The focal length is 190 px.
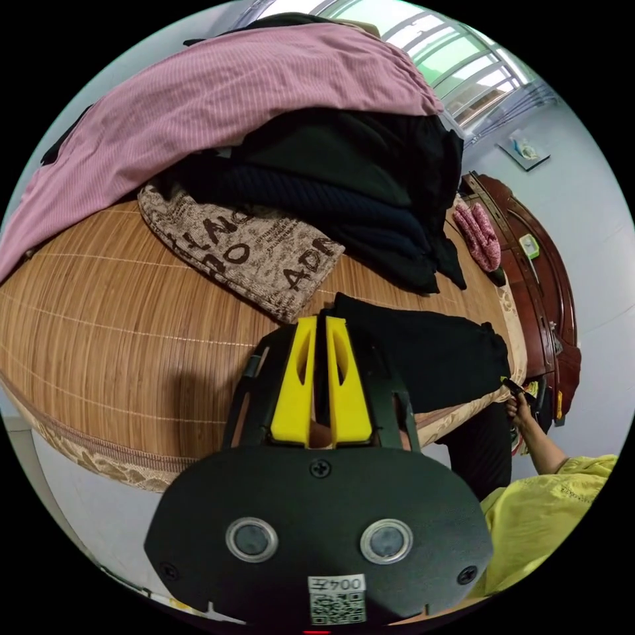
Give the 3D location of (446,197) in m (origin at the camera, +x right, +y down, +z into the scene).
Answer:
(0.327, -0.323, 0.346)

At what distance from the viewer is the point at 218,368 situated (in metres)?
0.184

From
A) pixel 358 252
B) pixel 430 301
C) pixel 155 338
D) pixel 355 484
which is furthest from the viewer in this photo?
pixel 430 301

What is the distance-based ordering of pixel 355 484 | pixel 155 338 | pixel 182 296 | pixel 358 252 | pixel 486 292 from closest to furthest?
1. pixel 355 484
2. pixel 155 338
3. pixel 182 296
4. pixel 358 252
5. pixel 486 292

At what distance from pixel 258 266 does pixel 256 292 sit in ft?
0.167

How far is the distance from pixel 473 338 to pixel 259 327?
67.9 centimetres

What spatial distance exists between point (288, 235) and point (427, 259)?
1.399 feet

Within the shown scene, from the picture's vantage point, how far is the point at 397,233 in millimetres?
330

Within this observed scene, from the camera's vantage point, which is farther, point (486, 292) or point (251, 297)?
point (486, 292)

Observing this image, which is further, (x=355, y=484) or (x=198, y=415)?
(x=198, y=415)

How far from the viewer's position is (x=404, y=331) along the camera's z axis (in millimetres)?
337

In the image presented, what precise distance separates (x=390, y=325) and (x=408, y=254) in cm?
16.6

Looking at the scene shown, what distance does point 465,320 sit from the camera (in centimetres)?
52.8

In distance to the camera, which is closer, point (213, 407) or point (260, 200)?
point (213, 407)

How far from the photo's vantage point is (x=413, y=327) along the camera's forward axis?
35.5cm

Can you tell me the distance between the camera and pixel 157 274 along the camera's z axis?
17.3 centimetres

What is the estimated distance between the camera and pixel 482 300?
781 millimetres

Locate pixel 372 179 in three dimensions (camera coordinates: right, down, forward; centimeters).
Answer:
(9.3, -25.3, 26.5)

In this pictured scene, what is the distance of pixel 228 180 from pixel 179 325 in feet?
0.676

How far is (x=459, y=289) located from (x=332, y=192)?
64.5 centimetres

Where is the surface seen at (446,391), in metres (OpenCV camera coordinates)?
(0.297, 0.161, 0.361)

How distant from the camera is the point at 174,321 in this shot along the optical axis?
0.174m

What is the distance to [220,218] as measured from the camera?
0.229 metres
